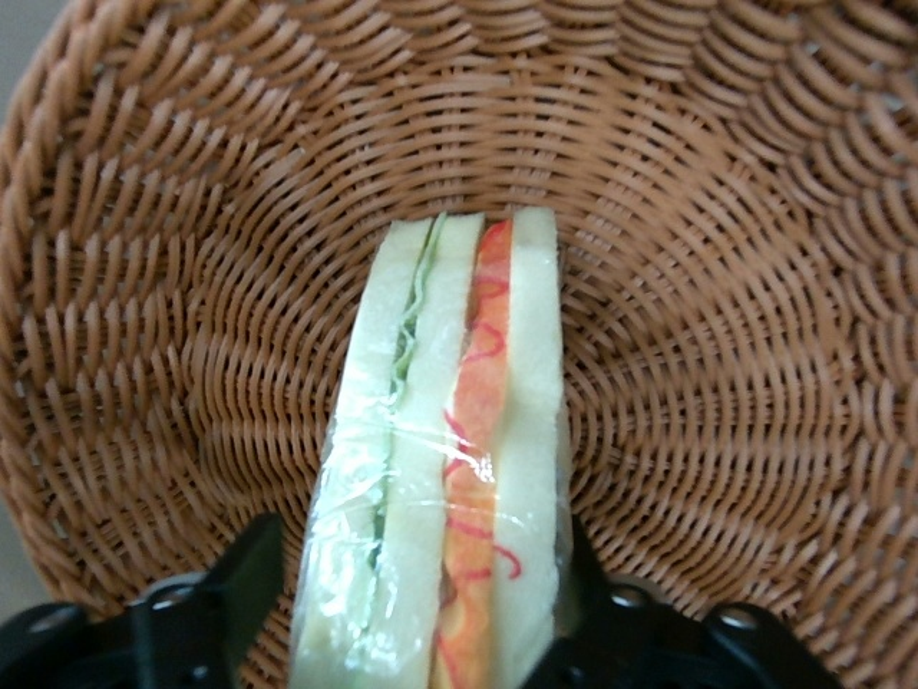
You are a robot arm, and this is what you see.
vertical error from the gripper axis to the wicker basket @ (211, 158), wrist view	Up by 10.8 cm.
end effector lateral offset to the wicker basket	Left by 6.3 cm.
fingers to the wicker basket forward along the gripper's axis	2.1 cm.
